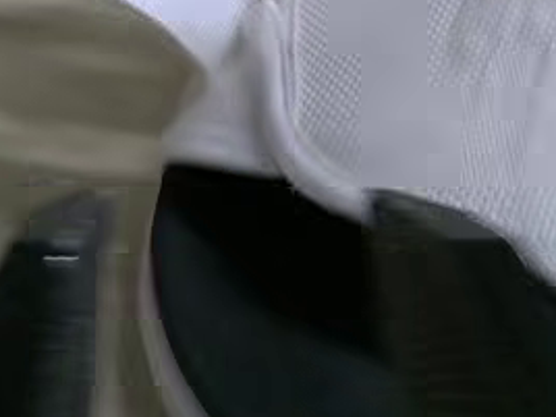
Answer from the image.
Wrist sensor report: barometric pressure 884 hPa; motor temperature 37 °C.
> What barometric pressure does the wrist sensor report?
The reported barometric pressure is 884 hPa.
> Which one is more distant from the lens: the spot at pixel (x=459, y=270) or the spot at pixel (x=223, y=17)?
spot at pixel (x=223, y=17)
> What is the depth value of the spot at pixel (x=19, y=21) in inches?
8.8
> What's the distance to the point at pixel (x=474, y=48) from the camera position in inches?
6.0
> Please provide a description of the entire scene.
The image is a blurry close-up in which a white, mesh-textured material with a smooth raised edge fills the upper right. A beige or tan surface occupies the left side, and a very dark area lies across the lower centre. Dark shapes, which may be parts of the gripper, appear at the lower left and lower right.
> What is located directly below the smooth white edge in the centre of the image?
A very dark, nearly black area
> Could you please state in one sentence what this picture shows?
The picture shows a blurred close-up of white mesh-textured material beside a tan surface, with dark areas beneath them.
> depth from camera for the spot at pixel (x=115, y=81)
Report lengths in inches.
8.3
